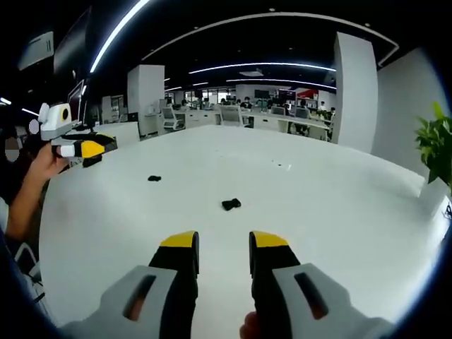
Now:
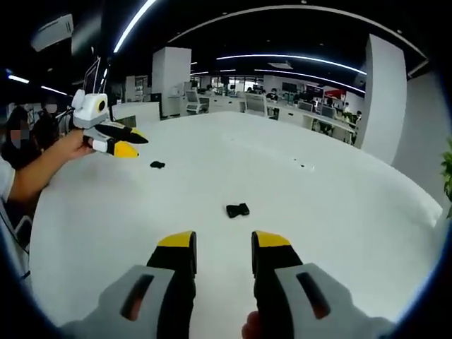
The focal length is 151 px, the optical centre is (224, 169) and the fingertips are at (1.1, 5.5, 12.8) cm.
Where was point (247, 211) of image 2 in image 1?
[239, 204]
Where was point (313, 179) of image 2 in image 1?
[294, 176]
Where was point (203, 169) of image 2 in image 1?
[195, 178]
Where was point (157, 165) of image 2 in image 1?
[155, 179]
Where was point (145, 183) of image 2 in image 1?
[143, 194]
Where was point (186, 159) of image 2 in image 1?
[179, 172]
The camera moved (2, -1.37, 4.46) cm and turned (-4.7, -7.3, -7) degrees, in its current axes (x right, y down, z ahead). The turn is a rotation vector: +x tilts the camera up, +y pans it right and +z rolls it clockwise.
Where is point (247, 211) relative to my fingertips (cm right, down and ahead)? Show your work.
In image 1: (239, 204)
Lens distortion: too large to triangulate
Depth ≈ 19.7 cm
Right of the camera ≈ 3.0 cm
Down from the camera ≈ 5.7 cm
Offset = (right, down, depth) - fingertips = (3.0, 5.7, 19.7) - (1.1, 5.5, 12.8) = (1.9, 0.2, 6.9) cm
Between the fingers? no
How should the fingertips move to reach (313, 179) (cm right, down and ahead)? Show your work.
In image 1: (294, 176)
Lens distortion: too large to triangulate
Depth ≈ 28.6 cm
Right of the camera ≈ 19.3 cm
Down from the camera ≈ 2.3 cm
Offset = (right, down, depth) - fingertips = (19.3, 2.3, 28.6) - (1.1, 5.5, 12.8) = (18.2, -3.2, 15.8) cm
Between the fingers? no
